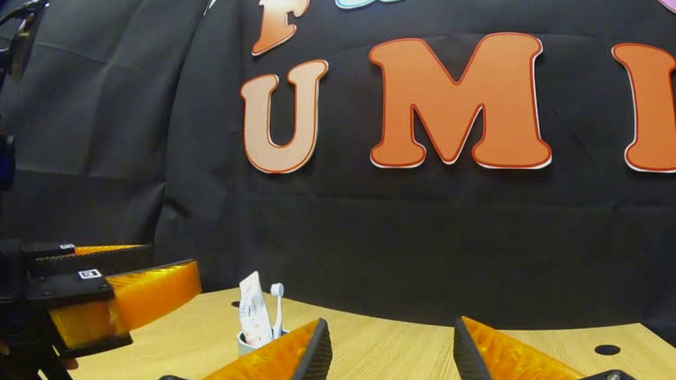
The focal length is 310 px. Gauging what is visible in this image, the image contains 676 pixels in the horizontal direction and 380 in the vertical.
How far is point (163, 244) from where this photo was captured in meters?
0.834

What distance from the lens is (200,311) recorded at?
0.650 meters

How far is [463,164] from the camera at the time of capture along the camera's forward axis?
20.38 inches

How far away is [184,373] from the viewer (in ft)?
1.144

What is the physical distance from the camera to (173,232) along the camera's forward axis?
84.9 cm

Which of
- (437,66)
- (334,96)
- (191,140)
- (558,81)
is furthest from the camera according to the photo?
(191,140)

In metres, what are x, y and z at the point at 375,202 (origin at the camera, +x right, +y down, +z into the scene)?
(0.076, 0.030, 0.614)

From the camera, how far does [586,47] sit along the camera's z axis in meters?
0.367

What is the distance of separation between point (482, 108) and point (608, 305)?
52.3cm

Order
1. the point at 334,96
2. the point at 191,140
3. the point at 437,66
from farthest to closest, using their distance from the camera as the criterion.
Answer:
the point at 191,140, the point at 334,96, the point at 437,66

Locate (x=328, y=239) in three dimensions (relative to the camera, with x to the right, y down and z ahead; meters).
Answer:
(-0.024, 0.127, 0.683)

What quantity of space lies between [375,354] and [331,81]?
638mm

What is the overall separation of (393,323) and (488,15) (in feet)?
2.521

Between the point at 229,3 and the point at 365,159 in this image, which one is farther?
the point at 229,3

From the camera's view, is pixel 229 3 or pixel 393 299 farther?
pixel 229 3

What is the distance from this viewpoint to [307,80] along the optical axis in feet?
2.227

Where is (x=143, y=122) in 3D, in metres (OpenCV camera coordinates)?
(-0.616, -0.235, 0.786)

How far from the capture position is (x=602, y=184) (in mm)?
389

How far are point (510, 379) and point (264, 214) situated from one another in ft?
2.438

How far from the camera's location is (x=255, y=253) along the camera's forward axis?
2.646ft

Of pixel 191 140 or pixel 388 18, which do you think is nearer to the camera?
pixel 388 18

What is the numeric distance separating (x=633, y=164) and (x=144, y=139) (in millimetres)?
1220

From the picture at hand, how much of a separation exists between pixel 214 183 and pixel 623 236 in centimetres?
101.0
